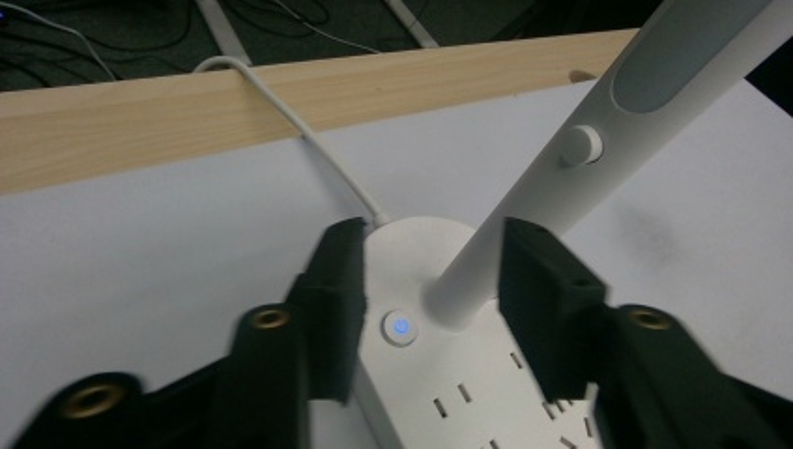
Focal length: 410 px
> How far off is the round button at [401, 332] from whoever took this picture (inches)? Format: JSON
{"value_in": 6.8}
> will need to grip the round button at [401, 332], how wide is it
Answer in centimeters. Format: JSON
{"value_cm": 1.5}
